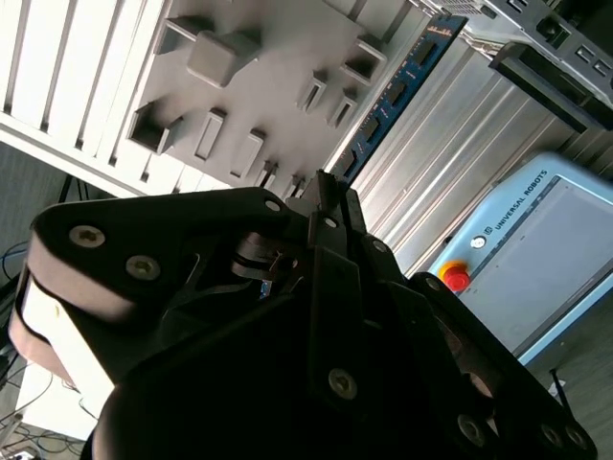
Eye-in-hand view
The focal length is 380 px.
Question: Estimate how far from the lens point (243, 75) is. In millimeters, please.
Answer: 387 millimeters.

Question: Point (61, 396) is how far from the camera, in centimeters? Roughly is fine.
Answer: It's about 177 centimeters away.

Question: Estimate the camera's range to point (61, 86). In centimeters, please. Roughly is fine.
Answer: Depth: 40 centimeters.

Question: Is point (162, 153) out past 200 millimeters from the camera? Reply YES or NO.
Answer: YES

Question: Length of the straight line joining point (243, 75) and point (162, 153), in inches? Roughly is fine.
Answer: I'd say 5 inches.

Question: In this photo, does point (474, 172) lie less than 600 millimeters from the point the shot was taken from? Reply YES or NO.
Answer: YES

